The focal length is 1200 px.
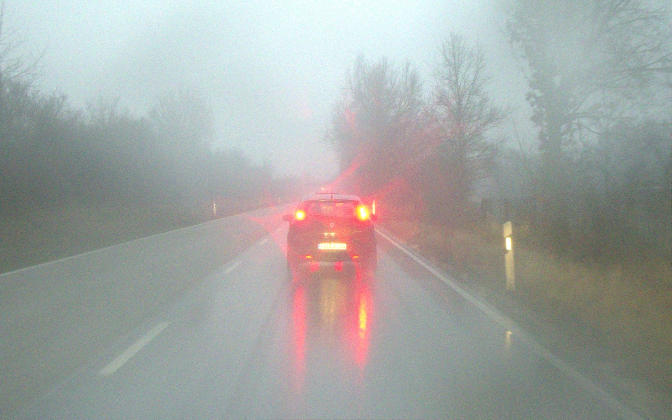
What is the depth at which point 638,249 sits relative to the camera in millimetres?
24245

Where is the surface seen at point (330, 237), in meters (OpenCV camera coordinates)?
(-0.06, 0.56, 21.17)

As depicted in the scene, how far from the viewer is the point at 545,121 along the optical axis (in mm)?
28607

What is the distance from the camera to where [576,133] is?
28.4 meters

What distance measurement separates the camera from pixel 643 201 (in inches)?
1055

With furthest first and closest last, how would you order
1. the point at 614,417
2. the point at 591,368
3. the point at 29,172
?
1. the point at 29,172
2. the point at 591,368
3. the point at 614,417

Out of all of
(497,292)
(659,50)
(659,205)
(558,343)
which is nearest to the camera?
(558,343)

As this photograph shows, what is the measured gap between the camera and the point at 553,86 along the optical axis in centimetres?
2831

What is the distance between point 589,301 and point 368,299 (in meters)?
6.46

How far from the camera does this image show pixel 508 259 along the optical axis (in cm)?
1836

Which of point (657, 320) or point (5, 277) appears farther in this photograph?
point (5, 277)

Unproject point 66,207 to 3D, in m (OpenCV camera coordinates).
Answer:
(-9.90, 0.07, 44.37)

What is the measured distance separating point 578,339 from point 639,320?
2129 mm

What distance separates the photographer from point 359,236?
21161 millimetres

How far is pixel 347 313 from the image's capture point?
69.3 ft

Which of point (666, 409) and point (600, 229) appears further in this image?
point (600, 229)

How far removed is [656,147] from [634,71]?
2176mm

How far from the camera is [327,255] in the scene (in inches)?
833

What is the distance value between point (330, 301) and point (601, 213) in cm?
870

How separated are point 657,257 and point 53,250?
16729mm

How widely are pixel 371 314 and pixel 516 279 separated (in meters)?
3.56

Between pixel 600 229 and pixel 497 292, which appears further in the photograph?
pixel 600 229

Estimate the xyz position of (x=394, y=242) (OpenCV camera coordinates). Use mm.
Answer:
(1082, 639, 21186)
